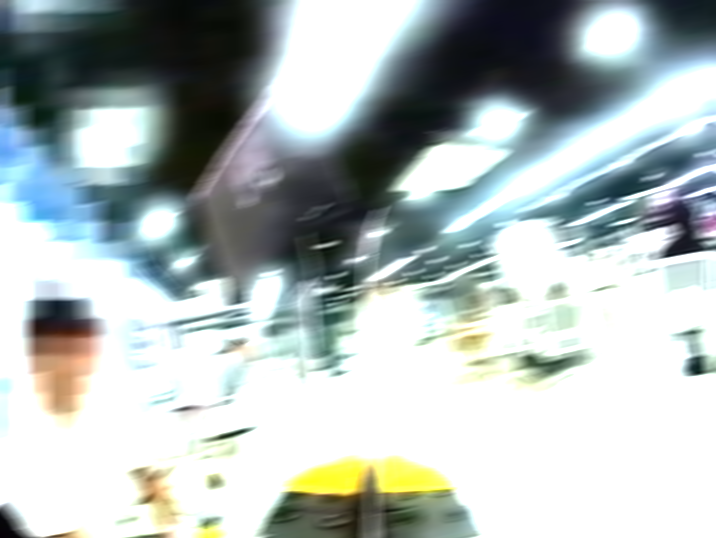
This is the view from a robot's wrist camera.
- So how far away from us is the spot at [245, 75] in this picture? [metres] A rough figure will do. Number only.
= 2.0
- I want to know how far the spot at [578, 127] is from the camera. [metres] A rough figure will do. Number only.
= 2.9
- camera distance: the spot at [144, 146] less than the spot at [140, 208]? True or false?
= True
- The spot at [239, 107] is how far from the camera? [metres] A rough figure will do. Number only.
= 2.2
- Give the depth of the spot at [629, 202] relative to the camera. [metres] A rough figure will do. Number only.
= 2.0
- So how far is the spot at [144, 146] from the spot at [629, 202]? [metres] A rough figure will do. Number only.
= 4.1
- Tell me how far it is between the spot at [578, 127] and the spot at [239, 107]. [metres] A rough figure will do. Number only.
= 3.6
